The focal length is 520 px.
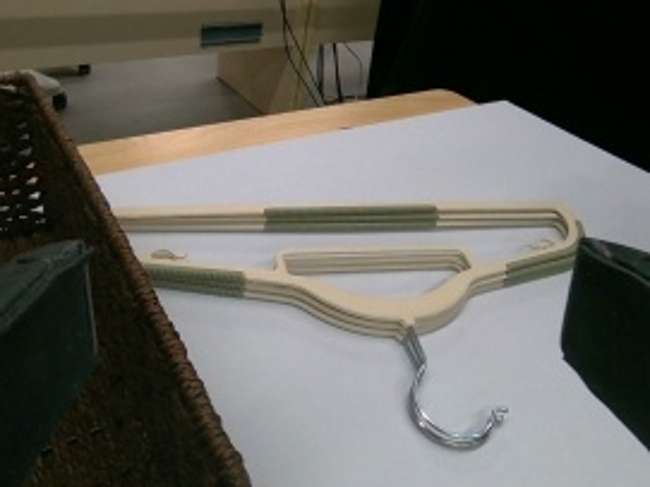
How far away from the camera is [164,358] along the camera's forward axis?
0.525 feet

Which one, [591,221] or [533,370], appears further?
[591,221]

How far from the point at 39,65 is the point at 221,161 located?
1097 millimetres

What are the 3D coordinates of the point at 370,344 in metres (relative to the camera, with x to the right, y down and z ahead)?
(0.028, 0.065, 0.341)

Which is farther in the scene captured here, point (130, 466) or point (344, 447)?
point (344, 447)

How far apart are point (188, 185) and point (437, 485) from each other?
30.4cm

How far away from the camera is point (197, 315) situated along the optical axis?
0.33 meters

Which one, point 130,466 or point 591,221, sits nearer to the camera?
point 130,466

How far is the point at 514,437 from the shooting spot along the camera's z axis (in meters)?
0.31

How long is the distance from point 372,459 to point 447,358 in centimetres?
9.3

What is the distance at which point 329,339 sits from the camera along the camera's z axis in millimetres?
338

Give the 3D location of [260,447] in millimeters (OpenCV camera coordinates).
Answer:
(-34, 106, 270)

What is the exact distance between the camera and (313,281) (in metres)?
0.36

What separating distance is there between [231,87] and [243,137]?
1676mm

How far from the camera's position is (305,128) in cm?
61.9

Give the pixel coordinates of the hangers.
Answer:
(341, 219)

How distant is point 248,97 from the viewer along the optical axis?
2.06 m

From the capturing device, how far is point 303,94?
72.98 inches
